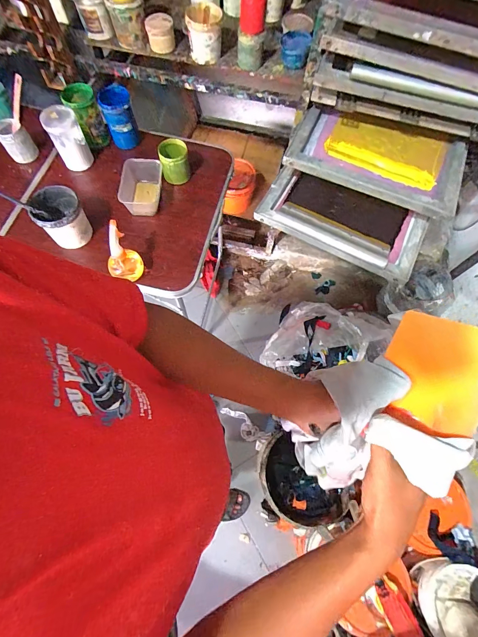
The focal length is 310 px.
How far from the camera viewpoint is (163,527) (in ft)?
0.903

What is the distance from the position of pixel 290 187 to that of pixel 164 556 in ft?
3.206

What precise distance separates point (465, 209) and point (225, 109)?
1.386 meters

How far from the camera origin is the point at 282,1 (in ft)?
3.617

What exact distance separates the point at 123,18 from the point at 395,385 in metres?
1.393

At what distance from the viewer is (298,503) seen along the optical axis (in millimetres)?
993

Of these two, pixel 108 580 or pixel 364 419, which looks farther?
pixel 364 419

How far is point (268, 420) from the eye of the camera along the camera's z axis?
138.6cm

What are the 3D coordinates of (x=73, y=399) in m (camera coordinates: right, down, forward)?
(-0.123, 0.060, 0.231)

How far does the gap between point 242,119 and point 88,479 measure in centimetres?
206.0

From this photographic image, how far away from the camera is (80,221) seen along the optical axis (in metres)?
0.850

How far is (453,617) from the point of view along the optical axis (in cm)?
71.8

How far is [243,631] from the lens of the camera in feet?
0.919

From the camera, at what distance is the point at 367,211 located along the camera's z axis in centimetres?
98.8

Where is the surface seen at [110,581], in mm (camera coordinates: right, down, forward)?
(-88, 180, 213)

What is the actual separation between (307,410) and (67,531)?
0.236 m

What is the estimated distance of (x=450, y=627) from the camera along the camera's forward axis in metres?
0.709

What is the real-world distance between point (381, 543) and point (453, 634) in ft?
2.458

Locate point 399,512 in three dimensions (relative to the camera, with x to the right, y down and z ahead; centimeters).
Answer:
(14.6, 17.6, 28.3)

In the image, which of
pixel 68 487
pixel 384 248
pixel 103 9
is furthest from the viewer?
pixel 103 9

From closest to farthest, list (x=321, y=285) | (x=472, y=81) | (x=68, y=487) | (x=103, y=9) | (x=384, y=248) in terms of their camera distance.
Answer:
(x=68, y=487)
(x=472, y=81)
(x=384, y=248)
(x=103, y=9)
(x=321, y=285)

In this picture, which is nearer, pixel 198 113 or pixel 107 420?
pixel 107 420

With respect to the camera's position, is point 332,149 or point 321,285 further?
point 321,285
